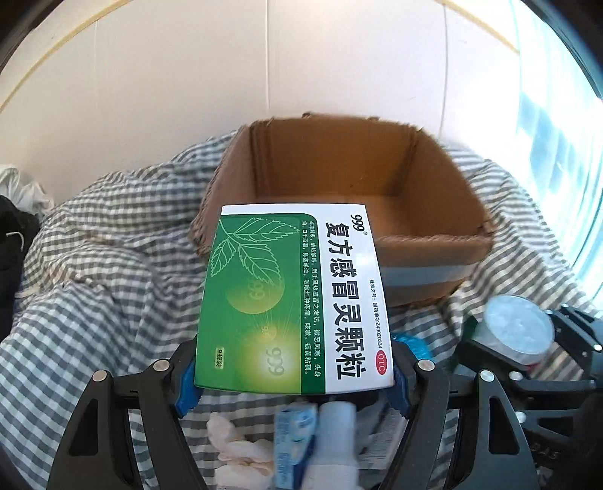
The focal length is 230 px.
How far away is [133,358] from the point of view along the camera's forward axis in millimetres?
191

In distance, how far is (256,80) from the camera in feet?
1.089

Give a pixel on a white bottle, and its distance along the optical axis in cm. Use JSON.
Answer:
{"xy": [335, 426], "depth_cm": 15.1}

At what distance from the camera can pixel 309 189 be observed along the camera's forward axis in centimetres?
37.8

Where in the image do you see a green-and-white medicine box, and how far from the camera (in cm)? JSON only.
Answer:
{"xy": [292, 301], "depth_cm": 8.7}

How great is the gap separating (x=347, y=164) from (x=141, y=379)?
1.184ft

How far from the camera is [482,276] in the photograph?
253mm

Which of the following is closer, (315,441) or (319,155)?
(315,441)

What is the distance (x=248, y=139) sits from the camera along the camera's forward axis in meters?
0.289

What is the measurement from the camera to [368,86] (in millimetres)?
347

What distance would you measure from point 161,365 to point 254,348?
0.037m

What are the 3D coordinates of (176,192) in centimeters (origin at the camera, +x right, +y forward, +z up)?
(-18.7, 32.5, 10.3)

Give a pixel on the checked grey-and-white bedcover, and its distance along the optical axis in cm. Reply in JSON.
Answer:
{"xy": [105, 241], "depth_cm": 29.1}

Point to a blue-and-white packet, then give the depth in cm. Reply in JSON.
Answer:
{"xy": [296, 426], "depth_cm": 13.4}

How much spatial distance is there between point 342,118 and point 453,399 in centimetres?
32.7

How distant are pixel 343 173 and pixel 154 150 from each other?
15.49 inches

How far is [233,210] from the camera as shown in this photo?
0.365 feet

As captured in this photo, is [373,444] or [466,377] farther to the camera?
[373,444]

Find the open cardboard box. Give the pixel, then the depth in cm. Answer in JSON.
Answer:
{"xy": [421, 248], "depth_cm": 15.6}

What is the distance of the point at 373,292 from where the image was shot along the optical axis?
0.293 ft

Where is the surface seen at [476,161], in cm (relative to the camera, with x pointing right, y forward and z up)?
(39.2, 35.0, 20.5)

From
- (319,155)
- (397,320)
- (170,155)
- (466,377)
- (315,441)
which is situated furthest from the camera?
(170,155)
